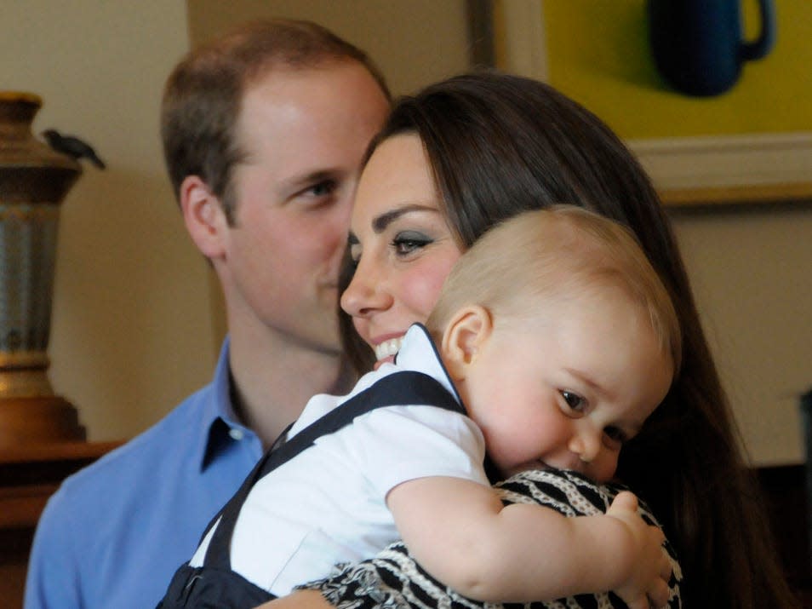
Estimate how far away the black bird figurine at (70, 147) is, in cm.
500.4
